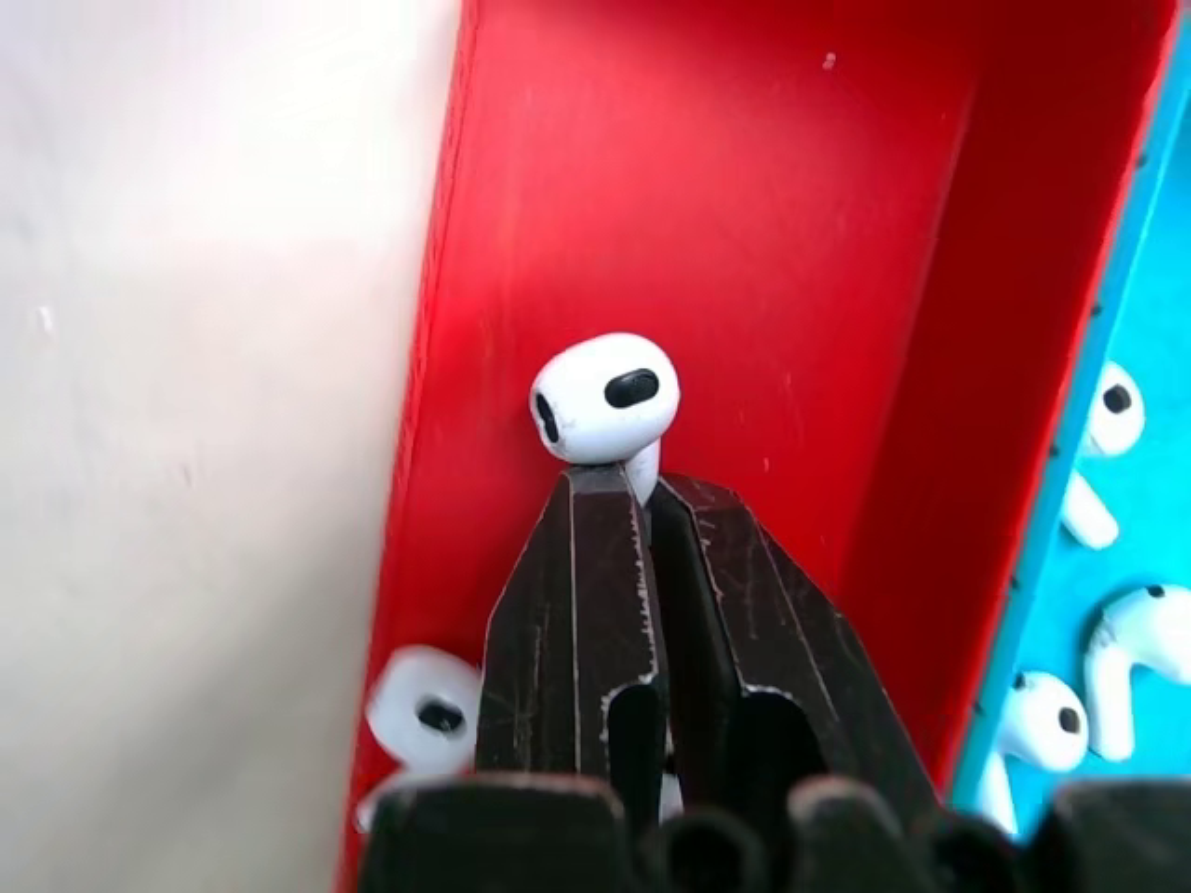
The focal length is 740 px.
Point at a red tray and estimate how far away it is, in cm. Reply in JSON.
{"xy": [845, 203], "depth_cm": 10.7}
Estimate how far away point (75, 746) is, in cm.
10.7
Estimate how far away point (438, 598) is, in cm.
10.7
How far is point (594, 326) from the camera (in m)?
0.10
